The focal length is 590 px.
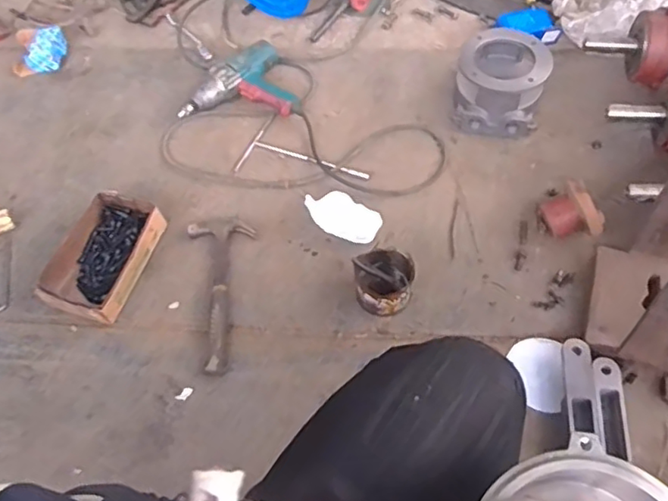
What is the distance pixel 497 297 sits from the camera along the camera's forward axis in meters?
1.05

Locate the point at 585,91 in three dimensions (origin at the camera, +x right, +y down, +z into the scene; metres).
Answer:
(0.572, -0.362, 1.309)

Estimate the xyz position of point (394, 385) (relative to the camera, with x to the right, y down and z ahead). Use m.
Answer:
(0.059, 0.132, 0.577)

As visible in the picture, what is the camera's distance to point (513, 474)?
1.572 feet

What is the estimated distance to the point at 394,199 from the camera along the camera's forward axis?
1.19 meters

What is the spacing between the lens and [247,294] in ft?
3.58

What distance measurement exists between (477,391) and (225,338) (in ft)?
1.87

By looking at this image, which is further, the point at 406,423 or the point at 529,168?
the point at 529,168

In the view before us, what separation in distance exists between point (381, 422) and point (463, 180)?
748 mm

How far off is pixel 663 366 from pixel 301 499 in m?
0.69

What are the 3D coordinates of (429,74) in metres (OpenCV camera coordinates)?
(0.224, -0.414, 1.363)

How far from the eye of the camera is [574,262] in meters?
1.07

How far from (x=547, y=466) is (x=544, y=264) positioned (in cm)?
64.9

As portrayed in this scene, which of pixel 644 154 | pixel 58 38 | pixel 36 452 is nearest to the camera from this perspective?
pixel 36 452

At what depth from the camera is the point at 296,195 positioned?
1.20m

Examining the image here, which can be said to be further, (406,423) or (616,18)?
(616,18)

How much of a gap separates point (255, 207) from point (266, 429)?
45.3 centimetres

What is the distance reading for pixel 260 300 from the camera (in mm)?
1085

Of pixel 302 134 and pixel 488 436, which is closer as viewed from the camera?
pixel 488 436

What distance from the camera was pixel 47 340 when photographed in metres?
1.07

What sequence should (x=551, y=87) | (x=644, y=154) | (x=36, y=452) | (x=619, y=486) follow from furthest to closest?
(x=551, y=87) > (x=644, y=154) > (x=36, y=452) > (x=619, y=486)

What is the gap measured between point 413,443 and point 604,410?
1.681 ft

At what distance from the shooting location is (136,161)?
1.29 metres
